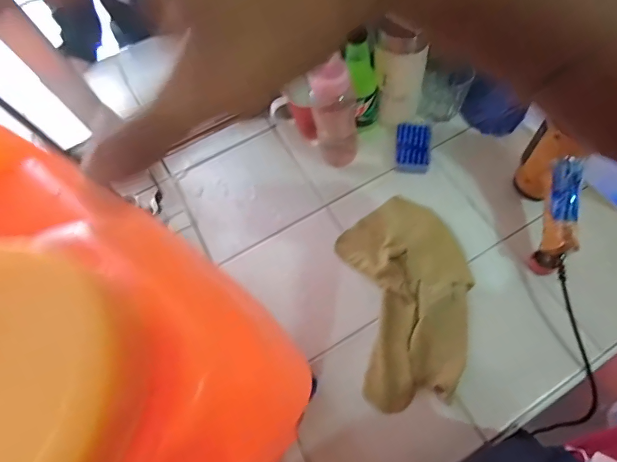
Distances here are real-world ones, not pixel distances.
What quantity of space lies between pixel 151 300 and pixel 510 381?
1.781ft

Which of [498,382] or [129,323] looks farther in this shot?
[498,382]

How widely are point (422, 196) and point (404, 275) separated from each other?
15.2 cm

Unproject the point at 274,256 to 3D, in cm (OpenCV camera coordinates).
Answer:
(-5.2, 4.0, 61.6)

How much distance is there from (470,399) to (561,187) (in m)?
0.335

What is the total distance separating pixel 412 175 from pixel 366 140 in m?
0.111

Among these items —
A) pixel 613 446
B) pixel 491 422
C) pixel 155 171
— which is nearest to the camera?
pixel 613 446

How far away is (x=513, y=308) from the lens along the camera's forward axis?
1.765ft

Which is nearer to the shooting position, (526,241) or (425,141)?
(526,241)

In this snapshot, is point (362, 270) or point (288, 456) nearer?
point (288, 456)

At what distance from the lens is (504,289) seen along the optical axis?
54.7cm

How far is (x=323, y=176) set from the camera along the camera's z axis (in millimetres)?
658

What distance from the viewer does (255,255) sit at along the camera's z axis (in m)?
0.616

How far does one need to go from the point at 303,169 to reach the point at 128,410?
21.75 inches

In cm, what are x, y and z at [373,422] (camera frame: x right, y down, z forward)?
(8.6, 25.1, 49.0)

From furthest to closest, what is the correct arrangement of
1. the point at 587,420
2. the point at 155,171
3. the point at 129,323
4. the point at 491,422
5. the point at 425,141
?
the point at 155,171
the point at 425,141
the point at 491,422
the point at 587,420
the point at 129,323

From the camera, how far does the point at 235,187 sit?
0.677 metres

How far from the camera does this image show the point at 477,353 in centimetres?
56.4

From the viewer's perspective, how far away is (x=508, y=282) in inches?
21.41

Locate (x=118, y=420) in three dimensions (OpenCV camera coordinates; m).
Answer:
(-0.068, 0.069, 0.146)

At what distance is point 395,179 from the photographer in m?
0.629

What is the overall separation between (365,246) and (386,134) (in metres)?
0.217

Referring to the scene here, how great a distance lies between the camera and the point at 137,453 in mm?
156
